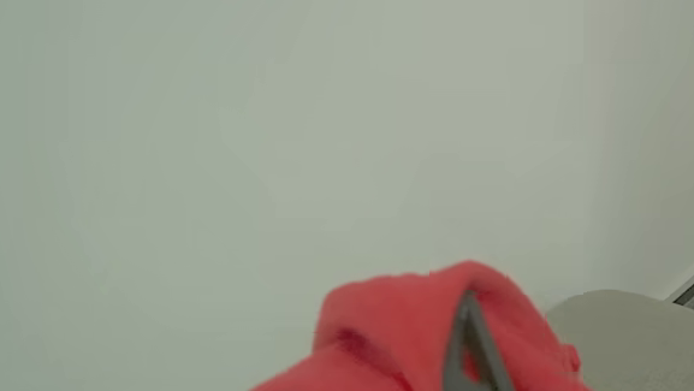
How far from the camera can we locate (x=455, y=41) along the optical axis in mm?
636

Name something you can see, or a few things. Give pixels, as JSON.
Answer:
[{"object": "red garment", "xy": [357, 362]}]

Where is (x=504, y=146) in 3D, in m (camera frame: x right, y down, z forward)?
(0.192, -0.061, 0.710)

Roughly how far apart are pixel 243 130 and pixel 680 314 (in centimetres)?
48.8

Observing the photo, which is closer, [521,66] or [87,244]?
[87,244]

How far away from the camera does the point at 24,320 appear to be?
1.473 ft

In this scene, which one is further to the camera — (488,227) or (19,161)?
(488,227)

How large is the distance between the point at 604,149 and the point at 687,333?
35.5 cm

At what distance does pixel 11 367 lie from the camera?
44.8cm

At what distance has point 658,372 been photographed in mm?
498

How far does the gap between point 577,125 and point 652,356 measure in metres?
0.37

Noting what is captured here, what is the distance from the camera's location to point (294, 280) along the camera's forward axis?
1.873 ft

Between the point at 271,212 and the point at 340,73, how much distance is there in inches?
5.69

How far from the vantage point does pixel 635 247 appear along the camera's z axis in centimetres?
93.8

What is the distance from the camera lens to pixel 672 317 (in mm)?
585

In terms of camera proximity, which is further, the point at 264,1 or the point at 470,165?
the point at 470,165

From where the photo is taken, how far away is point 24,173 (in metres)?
0.44

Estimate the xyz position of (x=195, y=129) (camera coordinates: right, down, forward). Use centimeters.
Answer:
(-12.1, -5.2, 49.7)
